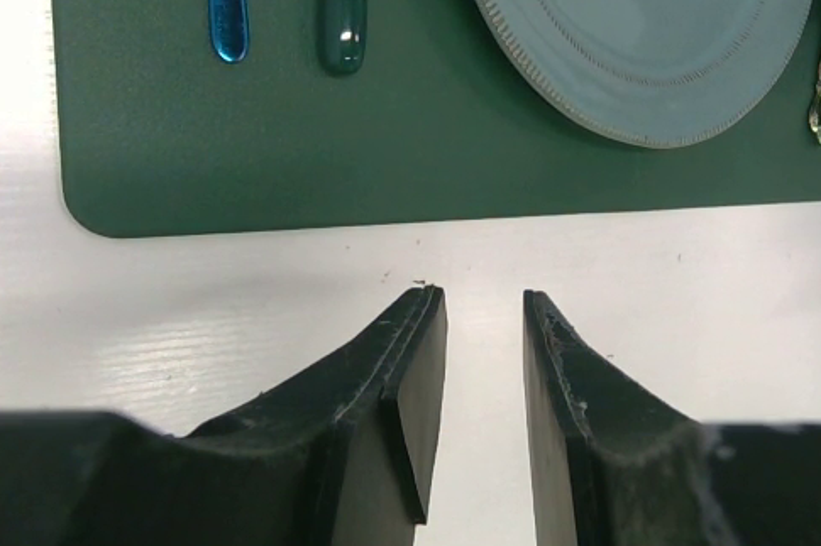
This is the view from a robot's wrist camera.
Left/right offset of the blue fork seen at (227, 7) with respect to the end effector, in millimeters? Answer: 82 millimeters to the left
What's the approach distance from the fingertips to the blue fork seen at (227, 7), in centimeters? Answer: 10.1 centimeters
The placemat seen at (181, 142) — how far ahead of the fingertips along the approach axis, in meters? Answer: 0.067 meters
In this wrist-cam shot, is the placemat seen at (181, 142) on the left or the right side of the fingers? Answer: left
